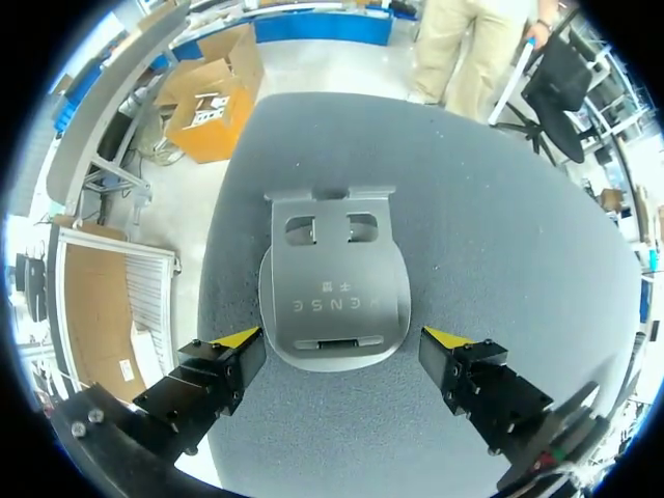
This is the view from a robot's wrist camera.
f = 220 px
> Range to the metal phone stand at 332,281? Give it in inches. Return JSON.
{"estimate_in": 4.0}
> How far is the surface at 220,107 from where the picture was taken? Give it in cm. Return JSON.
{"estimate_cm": 73.4}
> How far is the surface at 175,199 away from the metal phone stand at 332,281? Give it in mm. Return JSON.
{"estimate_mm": 1234}
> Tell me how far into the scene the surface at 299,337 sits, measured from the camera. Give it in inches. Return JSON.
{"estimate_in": 3.8}
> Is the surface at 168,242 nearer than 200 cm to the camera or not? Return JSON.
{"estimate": true}
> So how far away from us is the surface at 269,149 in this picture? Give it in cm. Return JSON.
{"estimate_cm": 13.1}
